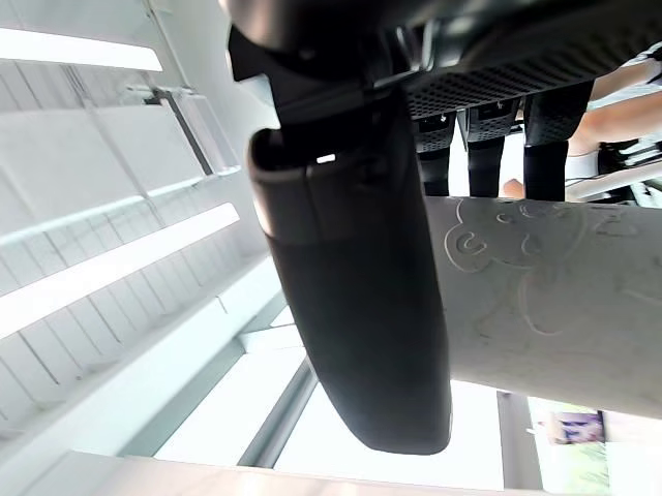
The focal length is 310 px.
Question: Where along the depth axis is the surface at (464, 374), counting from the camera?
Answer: 8.2 cm

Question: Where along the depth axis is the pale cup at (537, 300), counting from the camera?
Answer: 7.4 cm

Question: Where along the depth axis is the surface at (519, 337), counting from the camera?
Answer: 7.5 cm

